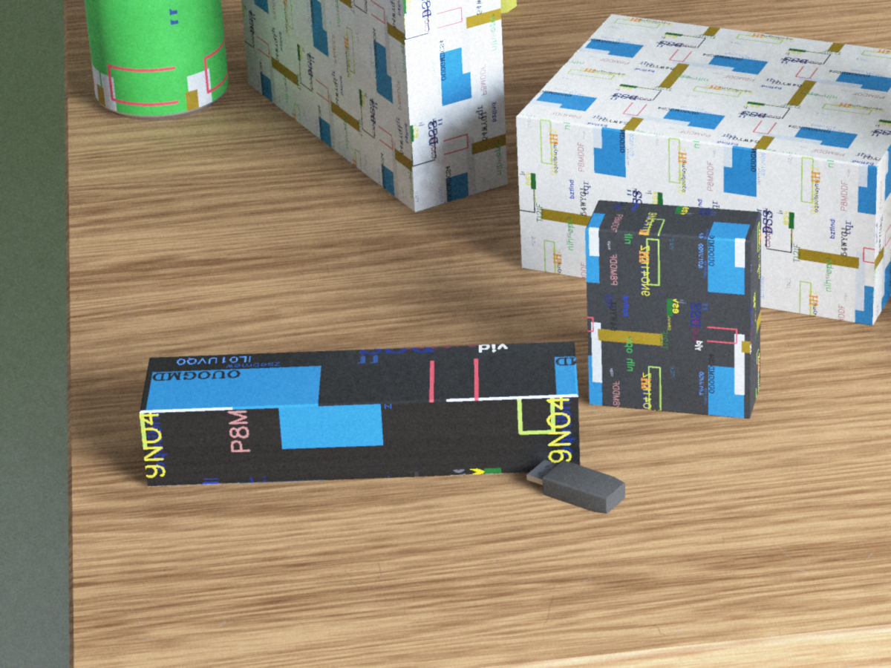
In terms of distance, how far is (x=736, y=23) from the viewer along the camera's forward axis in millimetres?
1693

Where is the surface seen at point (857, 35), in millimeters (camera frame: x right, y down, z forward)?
(233, -169, 1670)

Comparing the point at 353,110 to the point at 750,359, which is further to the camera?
the point at 353,110

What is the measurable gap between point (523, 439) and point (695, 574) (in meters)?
0.108

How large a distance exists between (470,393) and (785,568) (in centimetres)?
15.8

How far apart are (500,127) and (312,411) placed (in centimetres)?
29.0

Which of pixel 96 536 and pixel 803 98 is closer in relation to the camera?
pixel 96 536

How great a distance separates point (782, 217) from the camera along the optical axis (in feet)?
4.505

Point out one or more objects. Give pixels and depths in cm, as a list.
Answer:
- box (359, 413): 126.9 cm

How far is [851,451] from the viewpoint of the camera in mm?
1287

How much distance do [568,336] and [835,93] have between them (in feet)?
0.574

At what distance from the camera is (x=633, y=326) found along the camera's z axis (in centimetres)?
130.5

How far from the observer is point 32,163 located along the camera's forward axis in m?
3.118

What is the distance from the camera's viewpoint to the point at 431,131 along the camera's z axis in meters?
1.488

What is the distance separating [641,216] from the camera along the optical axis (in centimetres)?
129.4

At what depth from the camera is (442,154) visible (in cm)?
149.7

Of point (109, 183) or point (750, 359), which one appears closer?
point (750, 359)

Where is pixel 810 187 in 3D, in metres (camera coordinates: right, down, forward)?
(0.168, -0.067, 1.359)
